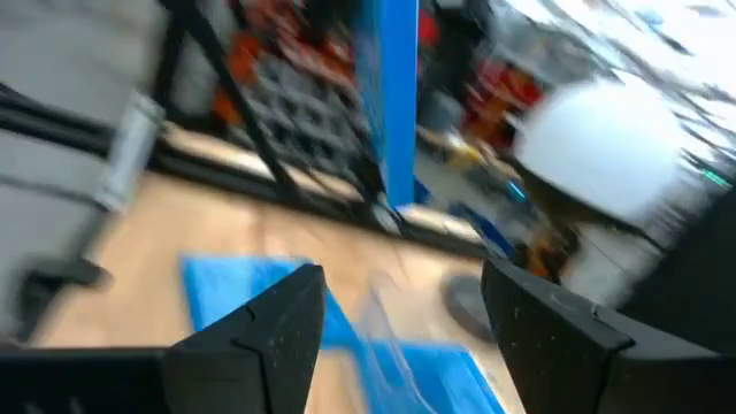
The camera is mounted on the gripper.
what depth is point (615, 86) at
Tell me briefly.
Roughly 18.5 inches.
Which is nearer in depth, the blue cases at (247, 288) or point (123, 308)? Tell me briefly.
Looks like point (123, 308).
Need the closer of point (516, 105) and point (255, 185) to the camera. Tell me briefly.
The closer one is point (255, 185).
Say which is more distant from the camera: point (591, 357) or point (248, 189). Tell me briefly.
That would be point (248, 189).
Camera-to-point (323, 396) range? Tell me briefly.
Maybe 14.3 inches.
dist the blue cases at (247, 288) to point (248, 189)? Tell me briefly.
I get 8.8 inches.
